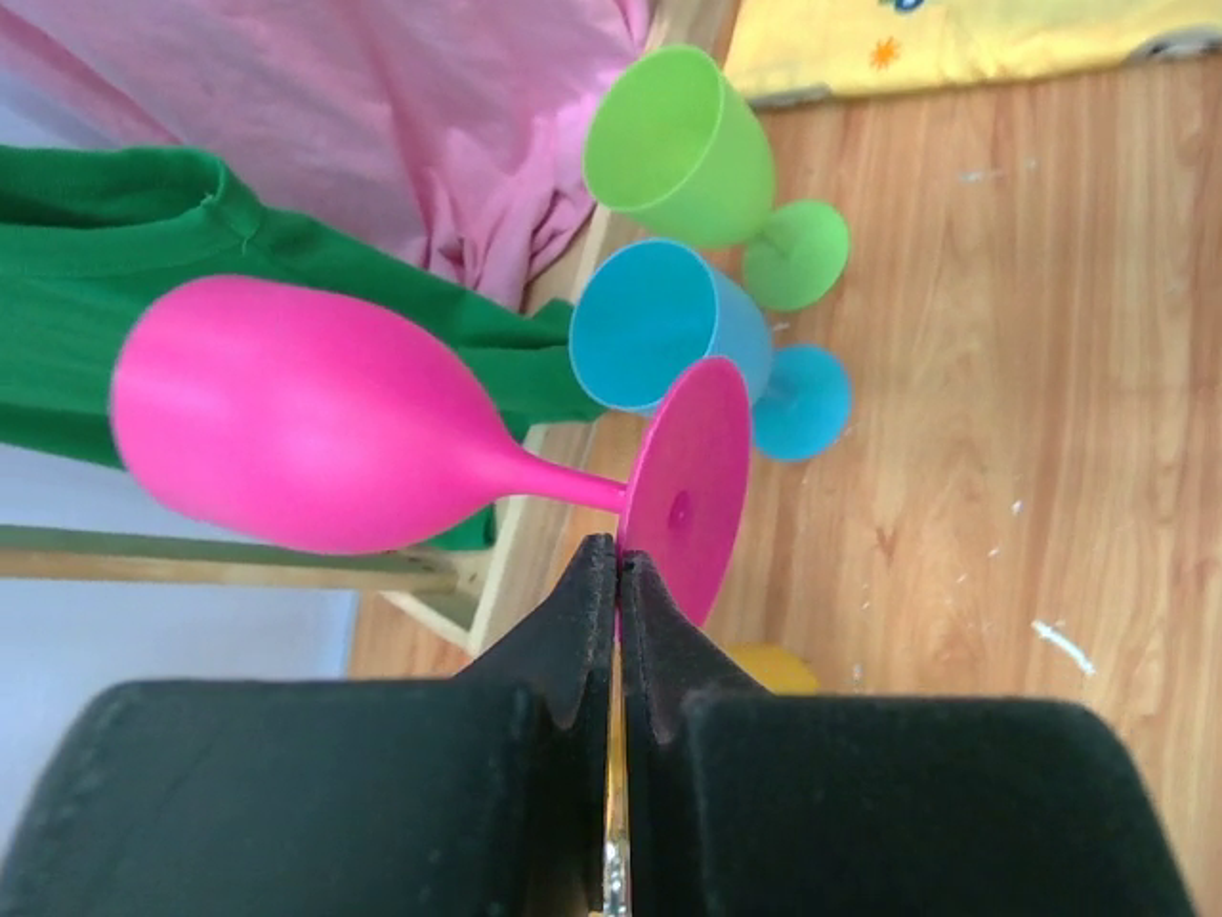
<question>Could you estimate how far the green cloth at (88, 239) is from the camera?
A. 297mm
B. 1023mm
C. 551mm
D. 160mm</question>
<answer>A.</answer>
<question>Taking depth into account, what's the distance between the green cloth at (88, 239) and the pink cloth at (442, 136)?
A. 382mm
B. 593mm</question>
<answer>A.</answer>
